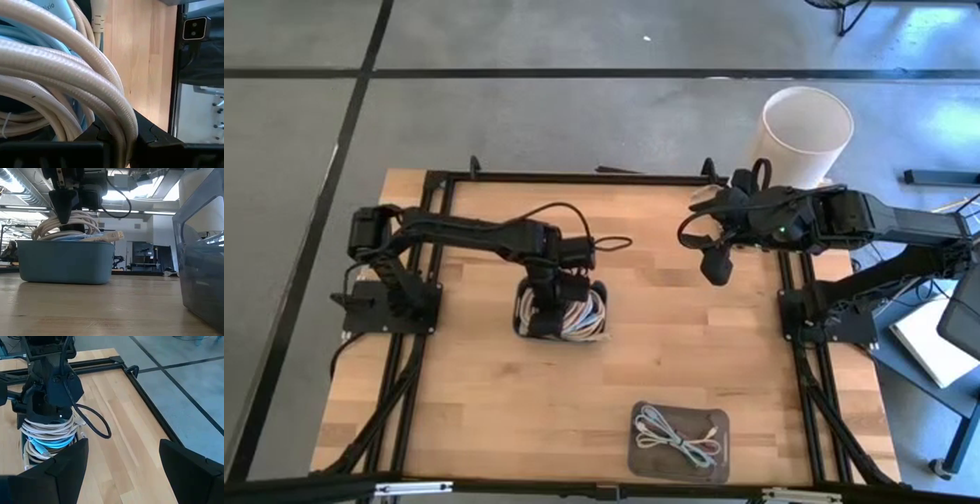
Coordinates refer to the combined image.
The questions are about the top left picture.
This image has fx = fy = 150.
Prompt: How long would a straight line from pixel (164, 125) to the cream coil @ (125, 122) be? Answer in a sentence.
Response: It comes to 337 mm.

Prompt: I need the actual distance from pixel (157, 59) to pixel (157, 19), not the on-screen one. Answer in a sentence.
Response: I get 78 mm.

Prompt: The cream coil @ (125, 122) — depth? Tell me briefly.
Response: About 69 mm.

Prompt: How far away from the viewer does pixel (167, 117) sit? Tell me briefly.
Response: 375 mm.

